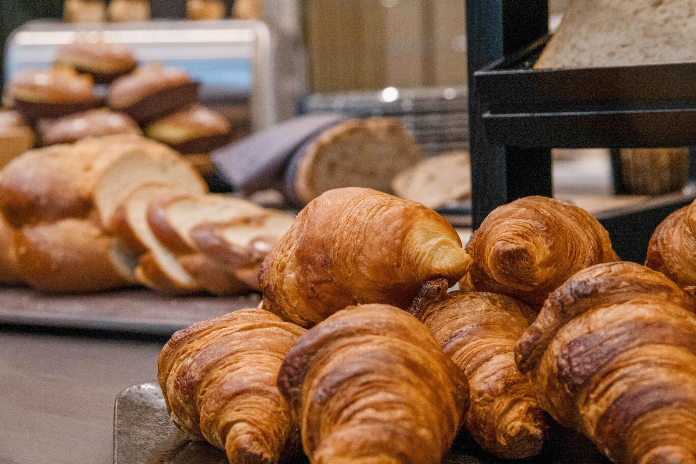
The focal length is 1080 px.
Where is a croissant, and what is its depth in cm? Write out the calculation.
Pixel: (357, 254)
Edges: (259, 277), (455, 234)
Size in pixels = √((455 − 259)² + (277 − 234)²) = 201 px
True size ≈ 11.7 cm
Depth = focal length × true size / size in pixels = 1080 × 11.7 / 201 = 62.9 cm
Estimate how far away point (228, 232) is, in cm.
89.5
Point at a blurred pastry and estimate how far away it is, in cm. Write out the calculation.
Pixel: (86, 126)
Edges: (39, 131), (135, 122)
Size in pixels = √((135 − 39)² + (131 − 122)²) = 96 px
True size ≈ 10.6 cm
Depth = focal length × true size / size in pixels = 1080 × 10.6 / 96 = 119.2 cm
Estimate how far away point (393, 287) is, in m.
0.63
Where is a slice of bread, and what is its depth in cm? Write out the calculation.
Pixel: (355, 157)
Edges: (295, 178), (413, 139)
Size in pixels = √((413 − 295)² + (178 − 139)²) = 124 px
True size ≈ 13.6 cm
Depth = focal length × true size / size in pixels = 1080 × 13.6 / 124 = 118.5 cm
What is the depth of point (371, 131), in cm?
118.5
